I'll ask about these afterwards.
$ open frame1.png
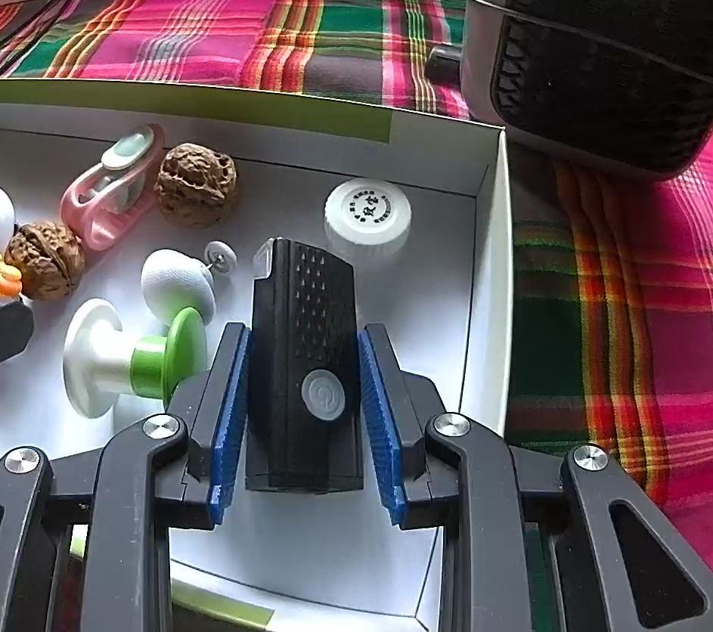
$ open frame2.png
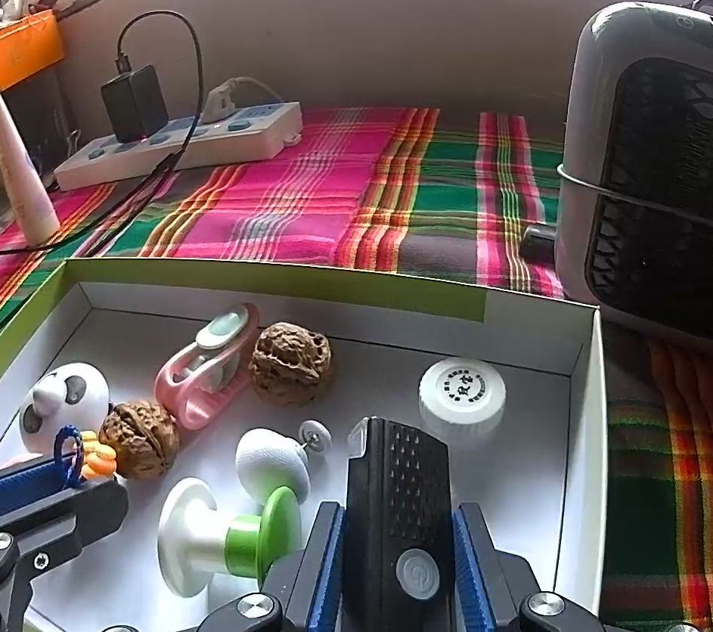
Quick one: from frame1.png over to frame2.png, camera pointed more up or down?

up

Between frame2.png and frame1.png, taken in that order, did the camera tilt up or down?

down

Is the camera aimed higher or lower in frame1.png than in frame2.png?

lower

